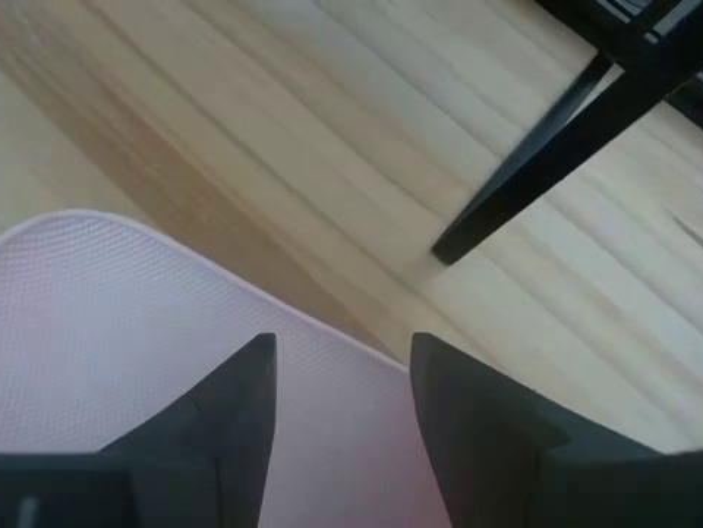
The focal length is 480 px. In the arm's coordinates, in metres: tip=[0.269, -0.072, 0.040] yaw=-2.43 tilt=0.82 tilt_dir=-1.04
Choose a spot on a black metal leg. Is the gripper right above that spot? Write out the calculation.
Black metal leg: pixel (675, 59)
Spot straight below the gripper: (320, 376)
Offset right in the image ≈ 0.065 m
Offset up in the image ≈ 0.056 m
Image right, in the arm's axes = (cos(yaw), sin(yaw)) = (cos(-2.43), sin(-2.43)) = (-0.757, -0.653)
Image up, in the arm's axes = (-sin(yaw), cos(yaw)) = (0.653, -0.757)
Move = offset right · image right + offset up · image up = 0.065 · (-0.757, -0.653) + 0.056 · (0.653, -0.757) = (-0.013, -0.085) m
New position = tip + move = (0.269, -0.072) + (-0.013, -0.085) = (0.256, -0.157) m
Distance to move = √((-0.013)² + (-0.085)²) = 0.086 m
Lined up (within 0.02 m)? 0.086 ≥ 0.02, so no
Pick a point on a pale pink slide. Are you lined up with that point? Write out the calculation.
Pale pink slide: pixel (85, 320)
Spot straight below the gripper: (320, 376)
Offset right in the image ≈ -0.066 m
Offset up in the image ≈ 0.011 m
Image right, in the arm's axes = (cos(yaw), sin(yaw)) = (cos(-2.43), sin(-2.43)) = (-0.757, -0.653)
Image up, in the arm's axes = (-sin(yaw), cos(yaw)) = (0.653, -0.757)
Move = offset right · image right + offset up · image up = -0.066 · (-0.757, -0.653) + 0.011 · (0.653, -0.757) = (0.057, 0.035) m
New position = tip + move = (0.269, -0.072) + (0.057, 0.035) = (0.326, -0.037) m
Distance to move = √(0.057² + 0.035²) = 0.067 m
Lined up (within 0.02 m)? 0.067 ≥ 0.02, so no
